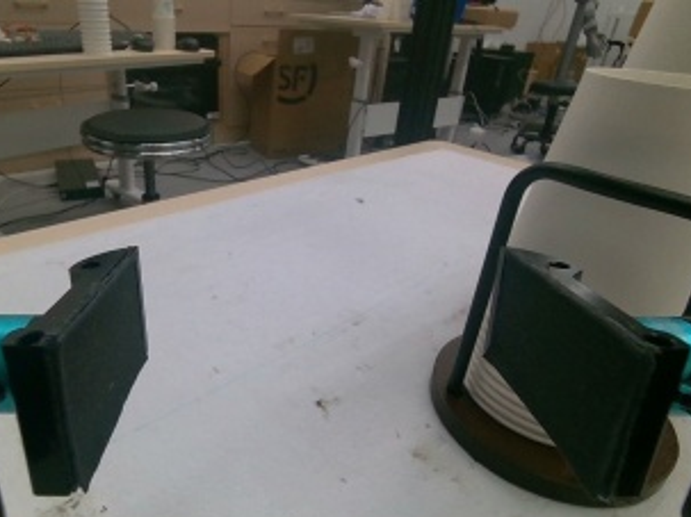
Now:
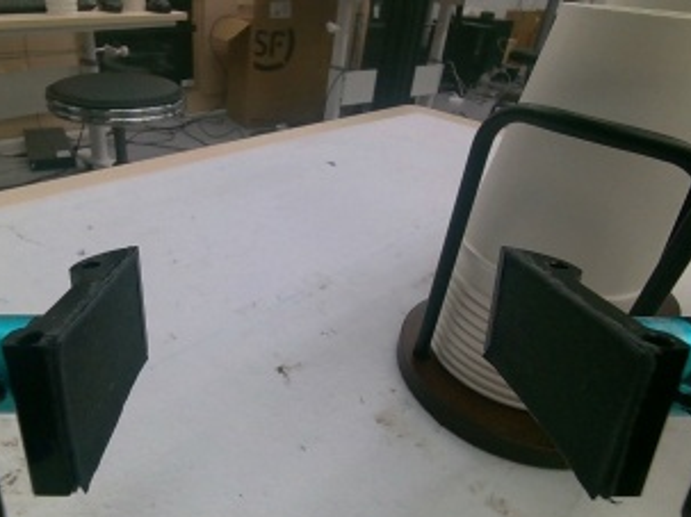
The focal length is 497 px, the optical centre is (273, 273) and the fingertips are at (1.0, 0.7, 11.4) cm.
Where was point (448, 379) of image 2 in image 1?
[481, 416]
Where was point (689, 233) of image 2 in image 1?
out of view
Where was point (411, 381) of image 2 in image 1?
[445, 417]
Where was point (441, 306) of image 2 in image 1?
[473, 345]
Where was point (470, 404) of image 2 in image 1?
[504, 440]
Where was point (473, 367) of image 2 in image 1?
[506, 405]
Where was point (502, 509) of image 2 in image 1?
out of view
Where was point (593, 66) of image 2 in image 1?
[615, 130]
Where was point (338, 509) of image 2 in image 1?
out of view
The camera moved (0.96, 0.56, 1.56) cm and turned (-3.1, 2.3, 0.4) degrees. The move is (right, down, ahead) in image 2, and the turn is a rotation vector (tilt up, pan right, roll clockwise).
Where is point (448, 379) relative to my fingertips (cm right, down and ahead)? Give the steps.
In image 1: (481, 416)
Lens distortion: small
Without the rotation = (481, 416) rotated by (3.1, -2.3, -0.4) degrees = (456, 384)
Disparity in x = 456 - 448 = 8 px, too small to triangulate
Depth ~ 21.6 cm
Right of the camera = (x - centre x) * depth / focal length = (448 - 273) * 21.6 / 497 = 7.6 cm
Down from the camera = (y - centre y) * depth / focal length = (379 - 273) * 21.6 / 497 = 4.6 cm
From the fingertips = (right, down, depth) - fingertips = (7.6, 4.6, 21.6) - (1.0, 0.7, 11.4) = (6.6, 3.9, 10.2) cm
Between the fingers? no
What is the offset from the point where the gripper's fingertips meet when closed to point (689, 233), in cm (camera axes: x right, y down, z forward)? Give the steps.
In image 1: out of view, so can't triangulate
Depth ~ 13.8 cm
Right of the camera = (x - centre x) * depth / focal length = (689 - 273) * 13.8 / 497 = 11.6 cm
Down from the camera = (y - centre y) * depth / focal length = (233 - 273) * 13.8 / 497 = -1.1 cm
From the fingertips = (right, down, depth) - fingertips = (11.6, -1.1, 13.8) - (1.0, 0.7, 11.4) = (10.6, -1.8, 2.4) cm
Between the fingers? no
